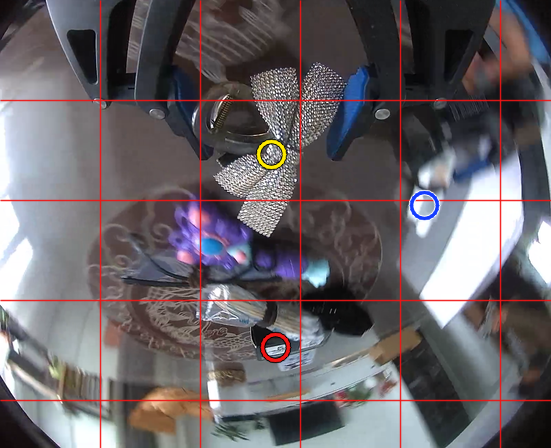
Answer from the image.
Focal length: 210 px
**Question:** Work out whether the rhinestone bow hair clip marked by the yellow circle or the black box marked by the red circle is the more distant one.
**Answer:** the black box

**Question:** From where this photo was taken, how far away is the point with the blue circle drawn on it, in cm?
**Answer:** 17.8 cm

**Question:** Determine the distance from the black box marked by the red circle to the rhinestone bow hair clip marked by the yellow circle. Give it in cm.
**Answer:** 23.7 cm

